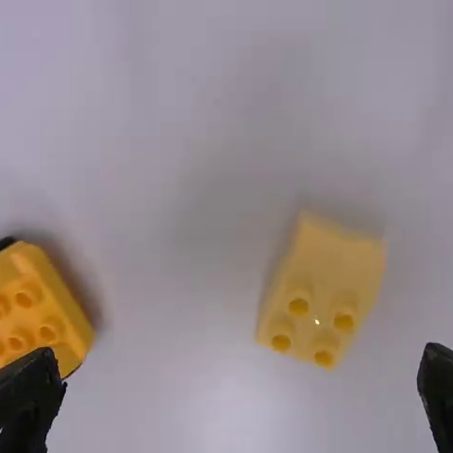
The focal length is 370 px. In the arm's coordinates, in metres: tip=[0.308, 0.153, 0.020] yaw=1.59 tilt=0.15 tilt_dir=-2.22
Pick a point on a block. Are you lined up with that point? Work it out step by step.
Block: pixel (323, 292)
Where the gripper would land: (256, 266)
Error right in the image ≈ 0.024 m
Error up in the image ≈ 0.002 m
Image right, in the arm's axes = (cos(yaw), sin(yaw)) = (cos(1.59), sin(1.59)) = (-0.019, 1.000)
Image up, in the arm's axes = (-sin(yaw), cos(yaw)) = (-1.000, -0.019)
Move = error right × image right + error up × image up = 0.024 × (-0.019, 1.000) + 0.002 × (-1.000, -0.019) = (-0.002, 0.024) m
New position = tip + move = (0.308, 0.153) + (-0.002, 0.024) = (0.306, 0.177) m
Distance to move = √((-0.002)² + 0.024²) = 0.024 m
Lined up (within 0.02 m)? 0.024 ≥ 0.02, so no
